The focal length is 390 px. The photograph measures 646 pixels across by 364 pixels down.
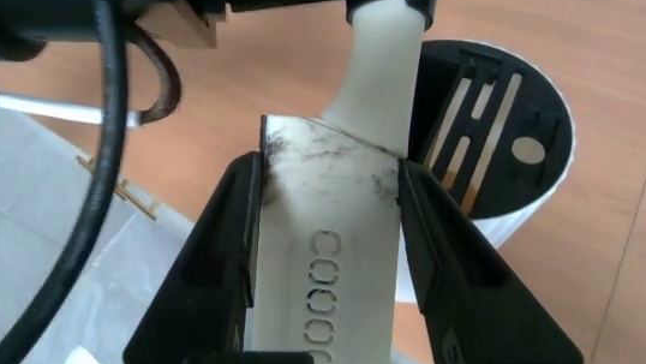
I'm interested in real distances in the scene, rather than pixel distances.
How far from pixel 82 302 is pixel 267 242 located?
62.18 inches

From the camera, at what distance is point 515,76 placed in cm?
28.7

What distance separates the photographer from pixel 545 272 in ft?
1.36

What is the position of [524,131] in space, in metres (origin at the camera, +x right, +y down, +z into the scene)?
(0.133, -0.034, 0.267)

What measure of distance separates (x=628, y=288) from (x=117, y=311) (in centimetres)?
143.6

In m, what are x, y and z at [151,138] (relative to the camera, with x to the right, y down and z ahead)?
(-0.251, -0.063, 0.559)

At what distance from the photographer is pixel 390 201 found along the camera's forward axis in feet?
0.46

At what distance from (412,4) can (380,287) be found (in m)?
0.11

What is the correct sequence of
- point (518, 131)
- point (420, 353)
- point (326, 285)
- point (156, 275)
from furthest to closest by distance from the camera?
point (156, 275), point (420, 353), point (518, 131), point (326, 285)

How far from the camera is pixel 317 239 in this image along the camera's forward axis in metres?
0.14

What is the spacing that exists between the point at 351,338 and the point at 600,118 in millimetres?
519

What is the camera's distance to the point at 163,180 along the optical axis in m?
0.52

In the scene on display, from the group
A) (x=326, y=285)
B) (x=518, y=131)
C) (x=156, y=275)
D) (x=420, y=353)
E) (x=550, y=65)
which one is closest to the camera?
(x=326, y=285)

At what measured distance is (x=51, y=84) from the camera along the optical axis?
64.2 cm

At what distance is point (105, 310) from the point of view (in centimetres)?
135.4

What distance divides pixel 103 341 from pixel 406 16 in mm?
1533

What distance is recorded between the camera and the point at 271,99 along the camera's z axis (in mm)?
575

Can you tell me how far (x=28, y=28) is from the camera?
0.451ft

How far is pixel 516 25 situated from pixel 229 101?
0.45 m

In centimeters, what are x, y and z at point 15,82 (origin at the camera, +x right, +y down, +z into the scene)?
(-54.7, -17.7, 65.8)

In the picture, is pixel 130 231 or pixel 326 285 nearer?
pixel 326 285

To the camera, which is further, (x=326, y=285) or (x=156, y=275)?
(x=156, y=275)

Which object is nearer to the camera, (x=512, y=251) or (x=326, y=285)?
(x=326, y=285)
